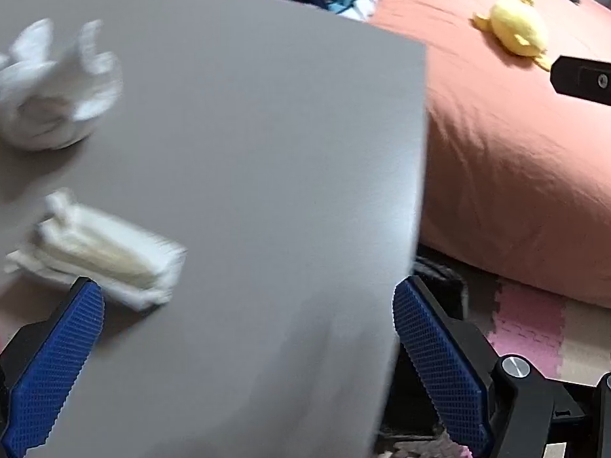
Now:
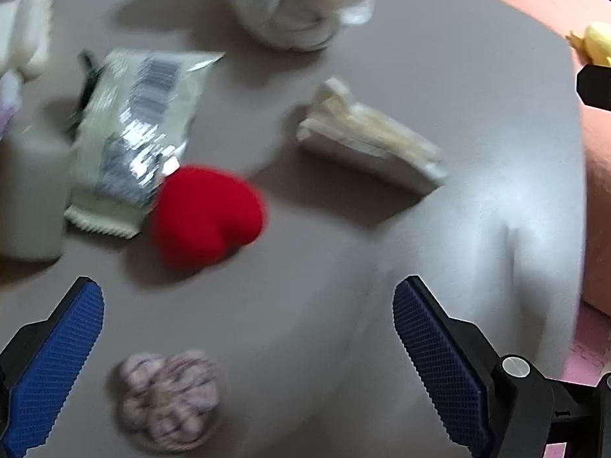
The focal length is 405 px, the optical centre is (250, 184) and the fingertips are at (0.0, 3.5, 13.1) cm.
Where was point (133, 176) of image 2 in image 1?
out of view
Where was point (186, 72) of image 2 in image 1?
out of view
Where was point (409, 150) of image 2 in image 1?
[110, 270]
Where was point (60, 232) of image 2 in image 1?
out of view
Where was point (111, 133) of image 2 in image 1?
out of view
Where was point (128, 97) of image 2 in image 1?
out of view
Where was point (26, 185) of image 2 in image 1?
out of view
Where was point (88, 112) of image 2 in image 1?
out of view
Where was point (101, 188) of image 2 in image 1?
out of view
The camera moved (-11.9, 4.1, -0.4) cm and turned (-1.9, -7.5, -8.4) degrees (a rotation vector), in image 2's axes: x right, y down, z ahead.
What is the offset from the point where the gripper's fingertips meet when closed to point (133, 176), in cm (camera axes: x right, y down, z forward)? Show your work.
In image 1: out of view, so can't triangulate
Estimated depth ≈ 17.5 cm
Right of the camera ≈ -5.2 cm
Down from the camera ≈ -0.4 cm
Offset = (right, down, depth) - fingertips = (-5.2, -0.4, 17.5) - (0.0, 3.5, 13.1) = (-5.2, -3.9, 4.4) cm
Between the fingers? no
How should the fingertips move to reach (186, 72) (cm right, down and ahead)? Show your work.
In image 1: out of view, so can't triangulate
Estimated depth ≈ 19.5 cm
Right of the camera ≈ -3.2 cm
Down from the camera ≈ -5.6 cm
Offset = (right, down, depth) - fingertips = (-3.2, -5.6, 19.5) - (0.0, 3.5, 13.1) = (-3.2, -9.1, 6.4) cm
Between the fingers? no
